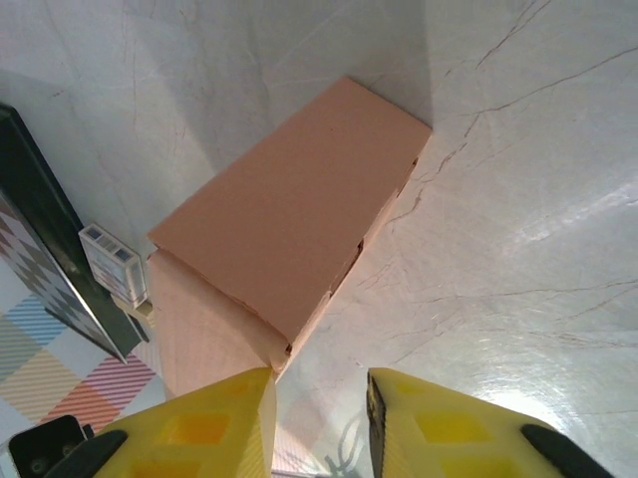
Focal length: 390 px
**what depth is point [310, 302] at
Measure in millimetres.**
85 millimetres

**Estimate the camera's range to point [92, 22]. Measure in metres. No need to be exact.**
0.20 metres

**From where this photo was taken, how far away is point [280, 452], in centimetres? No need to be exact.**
58 centimetres

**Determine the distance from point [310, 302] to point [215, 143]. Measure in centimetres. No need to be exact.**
15 centimetres

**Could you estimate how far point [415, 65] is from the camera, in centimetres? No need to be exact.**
13 centimetres

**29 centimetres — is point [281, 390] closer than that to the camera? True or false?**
false

